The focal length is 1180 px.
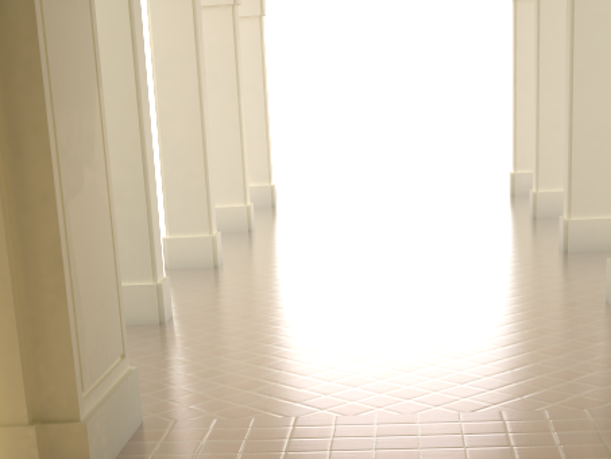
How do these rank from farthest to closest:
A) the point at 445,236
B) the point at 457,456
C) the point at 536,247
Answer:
the point at 445,236
the point at 536,247
the point at 457,456

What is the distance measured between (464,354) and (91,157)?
400cm

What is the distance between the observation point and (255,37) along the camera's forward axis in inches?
924

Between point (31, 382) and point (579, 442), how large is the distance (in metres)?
3.54

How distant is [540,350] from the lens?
406 inches

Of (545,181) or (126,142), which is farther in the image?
(545,181)

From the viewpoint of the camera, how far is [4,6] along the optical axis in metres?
6.94

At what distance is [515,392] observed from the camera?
29.5 feet

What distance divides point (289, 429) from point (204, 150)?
8288 mm

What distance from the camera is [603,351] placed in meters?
10.2

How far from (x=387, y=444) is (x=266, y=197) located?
16.2 meters

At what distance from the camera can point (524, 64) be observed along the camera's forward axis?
76.0 ft

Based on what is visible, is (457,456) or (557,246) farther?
(557,246)

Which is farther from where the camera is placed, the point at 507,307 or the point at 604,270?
the point at 604,270

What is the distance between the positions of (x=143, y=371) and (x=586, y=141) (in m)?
7.73

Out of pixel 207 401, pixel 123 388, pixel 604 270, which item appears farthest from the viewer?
pixel 604 270

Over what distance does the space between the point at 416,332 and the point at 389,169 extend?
20.6m

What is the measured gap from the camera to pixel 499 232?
59.5 ft

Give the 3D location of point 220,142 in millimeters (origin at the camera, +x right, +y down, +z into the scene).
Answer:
(-1396, -1383, 19903)

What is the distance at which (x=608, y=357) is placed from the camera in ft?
32.6

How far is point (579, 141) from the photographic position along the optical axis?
618 inches

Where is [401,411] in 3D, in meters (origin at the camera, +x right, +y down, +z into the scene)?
(0.71, 1.32, 8.61)

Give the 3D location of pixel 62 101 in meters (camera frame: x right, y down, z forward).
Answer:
(-1.47, -0.75, 7.34)
